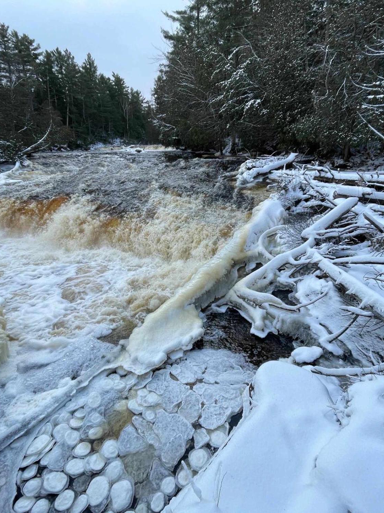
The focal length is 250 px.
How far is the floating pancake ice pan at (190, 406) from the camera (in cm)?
250.2
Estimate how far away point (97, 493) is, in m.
1.937
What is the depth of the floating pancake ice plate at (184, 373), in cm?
290.6
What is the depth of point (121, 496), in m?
1.903
